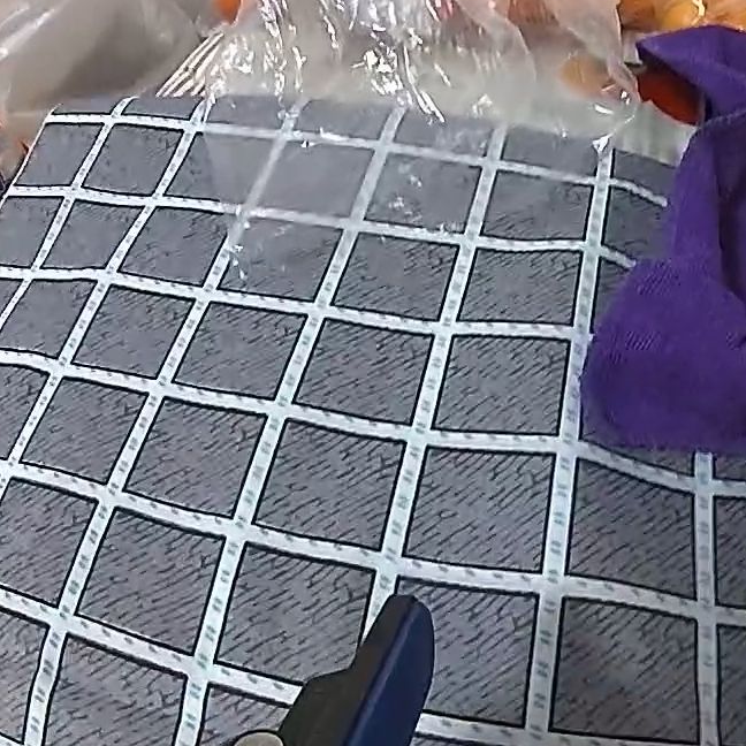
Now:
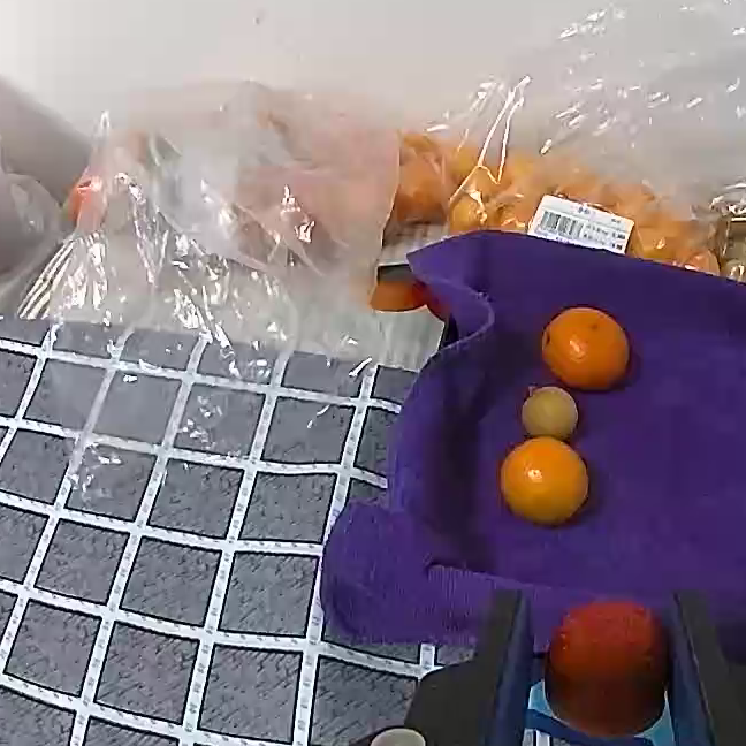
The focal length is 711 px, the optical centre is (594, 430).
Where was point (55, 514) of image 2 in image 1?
[205, 296]
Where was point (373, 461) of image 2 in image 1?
[621, 242]
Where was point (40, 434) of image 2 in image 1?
[187, 211]
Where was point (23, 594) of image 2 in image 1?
[156, 392]
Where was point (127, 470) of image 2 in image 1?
[303, 244]
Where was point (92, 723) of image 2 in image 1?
[249, 552]
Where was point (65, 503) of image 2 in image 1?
[218, 284]
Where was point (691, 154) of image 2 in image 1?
out of view
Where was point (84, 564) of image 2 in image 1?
[244, 352]
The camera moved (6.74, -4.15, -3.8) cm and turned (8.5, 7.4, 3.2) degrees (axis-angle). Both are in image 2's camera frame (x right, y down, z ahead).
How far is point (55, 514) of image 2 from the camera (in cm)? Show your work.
Same point in image 1: (205, 296)
Lens distortion: too large to triangulate
Depth ≈ 23.2 cm
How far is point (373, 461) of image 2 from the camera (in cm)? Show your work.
Same point in image 1: (621, 242)
Lens distortion: too large to triangulate
Depth ≈ 28.6 cm
